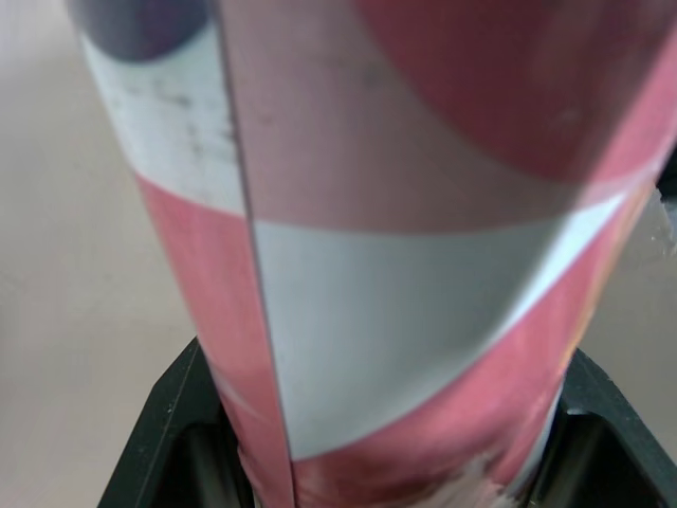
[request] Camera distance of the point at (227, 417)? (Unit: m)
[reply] 0.066
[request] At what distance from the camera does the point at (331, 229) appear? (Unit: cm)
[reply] 5.0
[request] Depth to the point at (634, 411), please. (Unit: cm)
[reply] 6.4
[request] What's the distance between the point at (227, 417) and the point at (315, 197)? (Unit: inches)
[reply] 1.6
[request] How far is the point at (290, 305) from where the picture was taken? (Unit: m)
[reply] 0.055
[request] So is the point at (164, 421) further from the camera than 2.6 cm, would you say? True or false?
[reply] True
